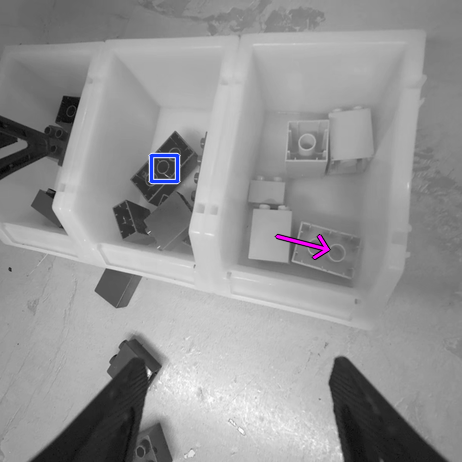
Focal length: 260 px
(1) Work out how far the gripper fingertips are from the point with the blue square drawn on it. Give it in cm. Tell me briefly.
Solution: I estimate 20.8 centimetres.
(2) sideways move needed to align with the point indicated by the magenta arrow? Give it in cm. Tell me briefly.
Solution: That's 7.2 centimetres to the right.
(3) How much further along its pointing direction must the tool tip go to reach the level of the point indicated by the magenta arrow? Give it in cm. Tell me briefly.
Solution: 11.6 centimetres along the approach axis.
